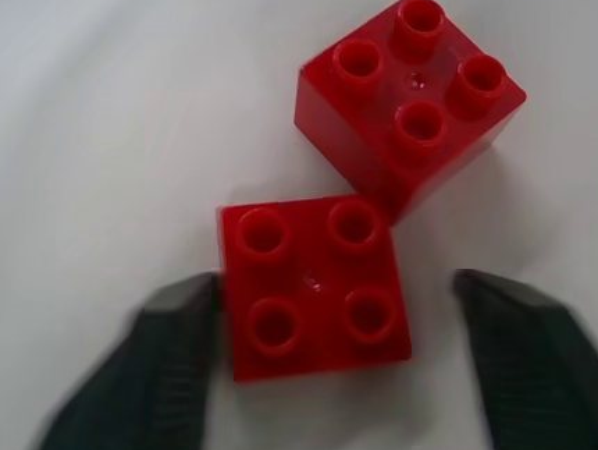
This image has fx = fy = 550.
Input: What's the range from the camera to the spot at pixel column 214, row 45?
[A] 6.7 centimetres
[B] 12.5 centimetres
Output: [B] 12.5 centimetres
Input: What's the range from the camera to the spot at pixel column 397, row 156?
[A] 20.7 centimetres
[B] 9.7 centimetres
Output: [B] 9.7 centimetres
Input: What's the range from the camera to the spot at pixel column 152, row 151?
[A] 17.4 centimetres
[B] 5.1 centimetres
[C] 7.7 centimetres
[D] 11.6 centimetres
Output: [D] 11.6 centimetres
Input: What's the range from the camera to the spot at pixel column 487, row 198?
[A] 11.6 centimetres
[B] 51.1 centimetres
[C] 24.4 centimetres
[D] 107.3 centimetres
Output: [A] 11.6 centimetres
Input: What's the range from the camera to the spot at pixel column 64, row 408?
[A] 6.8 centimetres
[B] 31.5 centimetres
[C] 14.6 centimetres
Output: [A] 6.8 centimetres
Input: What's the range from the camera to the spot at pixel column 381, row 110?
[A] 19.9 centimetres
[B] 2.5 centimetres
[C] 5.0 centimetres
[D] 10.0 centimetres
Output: [D] 10.0 centimetres
